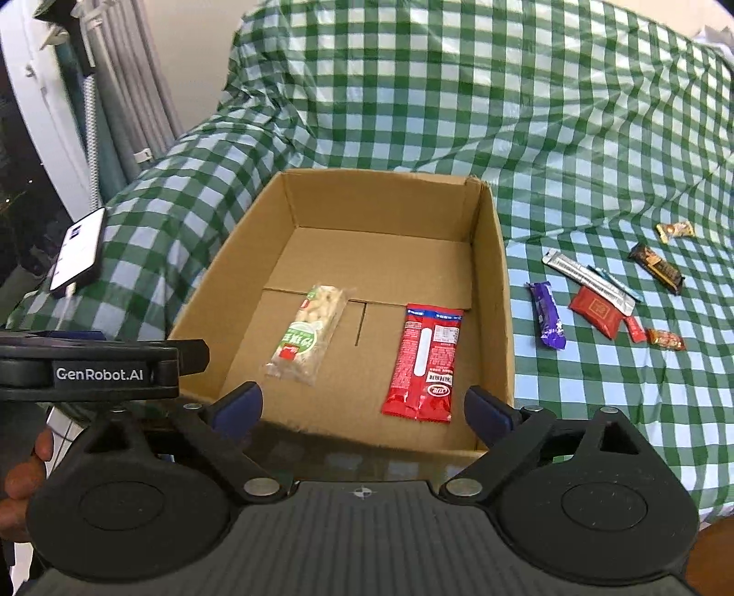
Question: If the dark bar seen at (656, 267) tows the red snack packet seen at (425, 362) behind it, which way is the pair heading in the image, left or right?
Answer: Right.

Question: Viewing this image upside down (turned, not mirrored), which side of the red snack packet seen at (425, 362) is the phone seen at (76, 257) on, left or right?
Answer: Right.

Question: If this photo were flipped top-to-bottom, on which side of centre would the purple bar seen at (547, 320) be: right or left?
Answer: Right.

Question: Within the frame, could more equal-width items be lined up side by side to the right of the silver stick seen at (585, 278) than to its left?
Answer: No.

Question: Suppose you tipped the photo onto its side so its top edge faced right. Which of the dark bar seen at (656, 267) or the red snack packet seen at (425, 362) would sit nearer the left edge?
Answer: The red snack packet.

